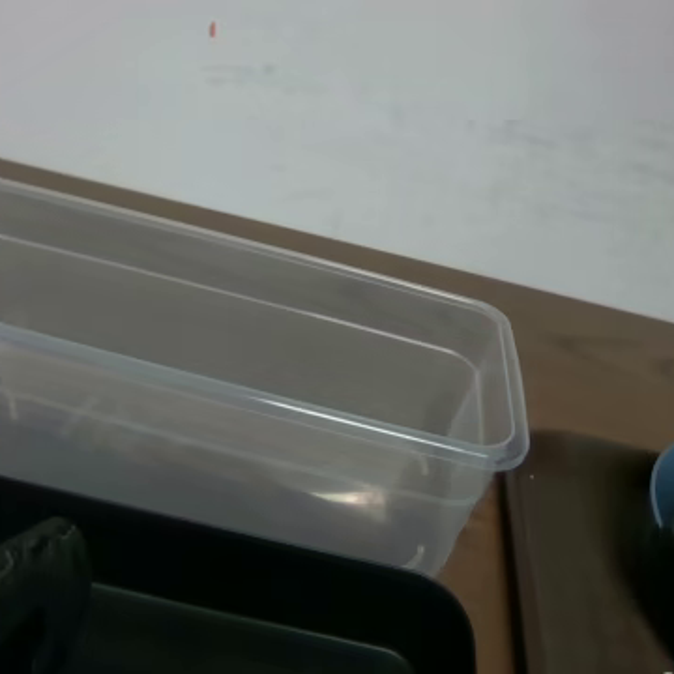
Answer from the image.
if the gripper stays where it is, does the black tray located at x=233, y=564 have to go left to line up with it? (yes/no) No
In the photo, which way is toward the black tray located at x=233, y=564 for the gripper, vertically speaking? Down
